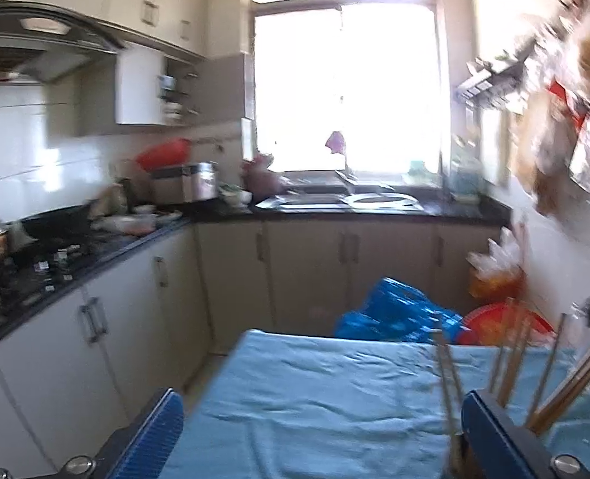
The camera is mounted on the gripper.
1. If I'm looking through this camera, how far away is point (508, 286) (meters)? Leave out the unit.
1.11
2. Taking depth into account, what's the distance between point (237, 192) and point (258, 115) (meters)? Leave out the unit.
0.65
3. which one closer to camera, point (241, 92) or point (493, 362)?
point (493, 362)
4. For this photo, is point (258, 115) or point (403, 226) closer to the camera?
point (403, 226)
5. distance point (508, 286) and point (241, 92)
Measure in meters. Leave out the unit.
1.78
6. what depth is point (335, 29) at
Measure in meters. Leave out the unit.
1.84
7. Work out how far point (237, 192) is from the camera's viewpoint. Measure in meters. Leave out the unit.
1.76
